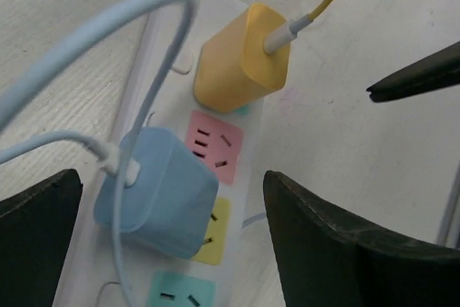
To line up with the gripper, the square yellow plastic plug located at (237, 74) should be shifted sideways, as seen in the image, to the left.
Side of the gripper the white power strip is on (as seen in the image): left
Measured along the camera's axes, the move that sends the light blue plug located at (168, 203) to where the white power strip located at (87, 296) is comes to 1.4 inches left, 1.6 inches down and 0.5 inches forward.
The way the white power strip must go, vertically in the frame, to land at the square yellow plastic plug located at (237, 74) is up.
